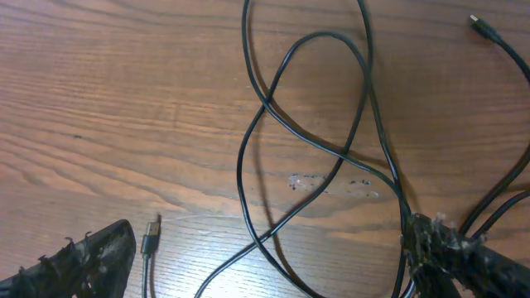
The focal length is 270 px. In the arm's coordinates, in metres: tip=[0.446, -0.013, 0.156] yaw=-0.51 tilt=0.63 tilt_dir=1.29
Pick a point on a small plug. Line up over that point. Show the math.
Small plug: at (151, 237)
Going straight down, the gripper lands at: (290, 216)
Gap right in the image ≈ -0.141 m
Gap up in the image ≈ -0.023 m
Image right, in the arm's axes = (cos(yaw), sin(yaw)) = (cos(-0.51), sin(-0.51)) = (0.873, -0.488)
Image up, in the arm's axes = (-sin(yaw), cos(yaw)) = (0.488, 0.873)
Move = gap right × image right + gap up × image up = -0.141 × (0.873, -0.488) + (-0.023) × (0.488, 0.873) = (-0.134, 0.049) m
New position = tip + move = (0.446, -0.013) + (-0.134, 0.049) = (0.312, 0.036) m
Length of the move = √((-0.134)² + 0.049²) = 0.143 m
Lined up before the move (within 0.02 m)? 0.143 ≥ 0.02, so no
